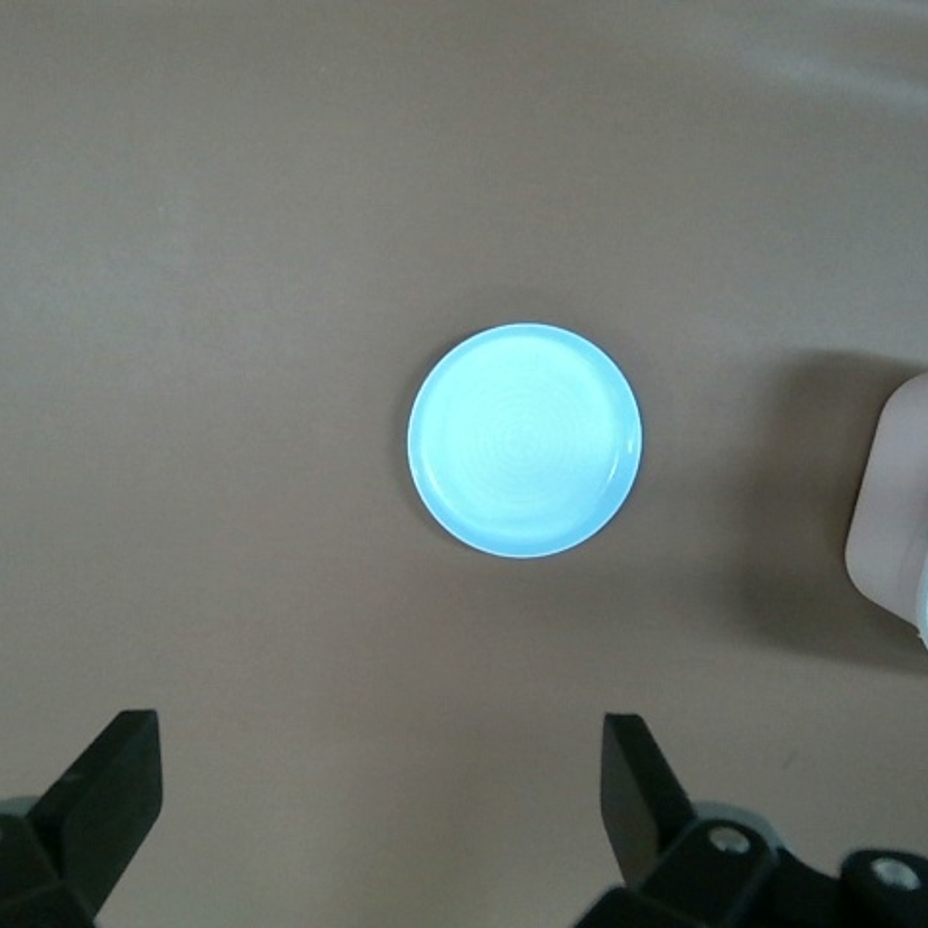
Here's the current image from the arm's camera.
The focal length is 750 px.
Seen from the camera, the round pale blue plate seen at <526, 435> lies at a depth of 60.5 centimeters.
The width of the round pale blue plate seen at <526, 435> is 18.5 centimeters.
